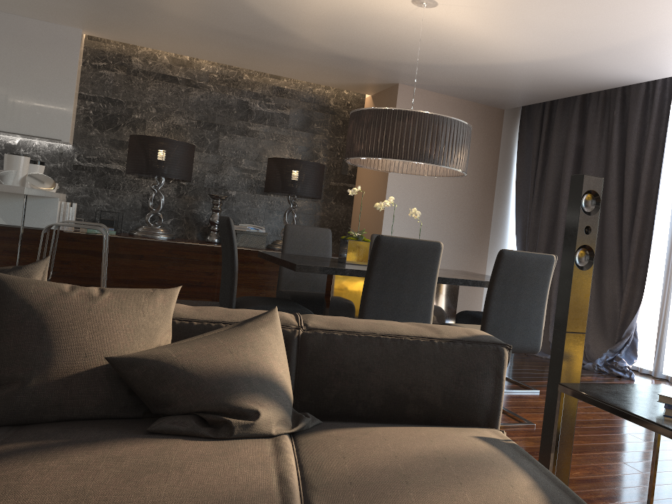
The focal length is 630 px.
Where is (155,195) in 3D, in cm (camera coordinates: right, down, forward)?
(-172, -55, 626)

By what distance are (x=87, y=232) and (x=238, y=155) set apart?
5.76 feet

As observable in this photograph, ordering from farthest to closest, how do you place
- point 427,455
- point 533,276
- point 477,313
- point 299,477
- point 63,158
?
point 63,158 → point 477,313 → point 533,276 → point 427,455 → point 299,477

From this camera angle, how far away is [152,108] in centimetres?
651

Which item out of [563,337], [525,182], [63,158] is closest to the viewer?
[563,337]

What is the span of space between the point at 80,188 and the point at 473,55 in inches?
155

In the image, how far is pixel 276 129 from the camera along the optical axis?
690 centimetres

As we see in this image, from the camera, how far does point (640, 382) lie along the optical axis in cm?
492

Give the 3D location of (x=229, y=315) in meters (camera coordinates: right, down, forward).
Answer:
(-0.32, 0.19, 1.96)

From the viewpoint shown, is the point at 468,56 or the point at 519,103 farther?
the point at 519,103

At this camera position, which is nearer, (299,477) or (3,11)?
(299,477)

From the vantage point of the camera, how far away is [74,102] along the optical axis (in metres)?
6.05

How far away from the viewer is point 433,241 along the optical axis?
3095 millimetres

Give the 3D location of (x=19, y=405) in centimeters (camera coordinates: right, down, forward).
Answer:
(-71, 35, 153)

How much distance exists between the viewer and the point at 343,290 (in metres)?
3.91

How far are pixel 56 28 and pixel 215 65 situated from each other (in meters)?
1.45

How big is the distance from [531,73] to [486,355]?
3.92 metres

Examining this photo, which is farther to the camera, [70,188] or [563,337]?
[70,188]

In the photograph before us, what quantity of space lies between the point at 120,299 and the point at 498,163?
5.67m

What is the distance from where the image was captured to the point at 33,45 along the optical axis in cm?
585

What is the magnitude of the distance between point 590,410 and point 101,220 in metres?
4.57

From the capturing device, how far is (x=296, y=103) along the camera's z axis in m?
6.94

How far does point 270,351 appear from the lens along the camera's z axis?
1758 millimetres
